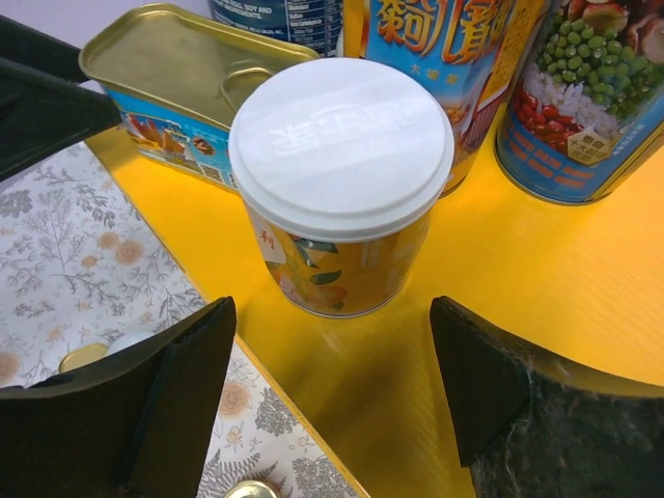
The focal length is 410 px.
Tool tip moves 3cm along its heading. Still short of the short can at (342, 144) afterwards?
nope

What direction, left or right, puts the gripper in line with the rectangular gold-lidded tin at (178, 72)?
left

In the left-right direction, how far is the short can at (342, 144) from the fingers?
0.3cm right

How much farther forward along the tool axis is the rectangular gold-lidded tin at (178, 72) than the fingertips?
8.2cm

